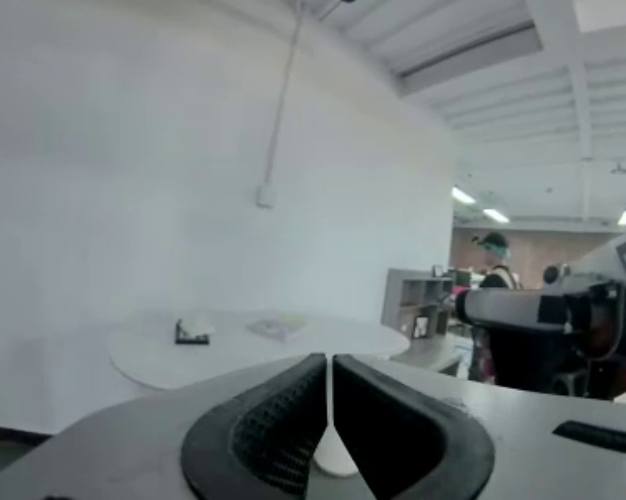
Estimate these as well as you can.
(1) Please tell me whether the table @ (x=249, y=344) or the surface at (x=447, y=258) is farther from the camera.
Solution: the surface at (x=447, y=258)
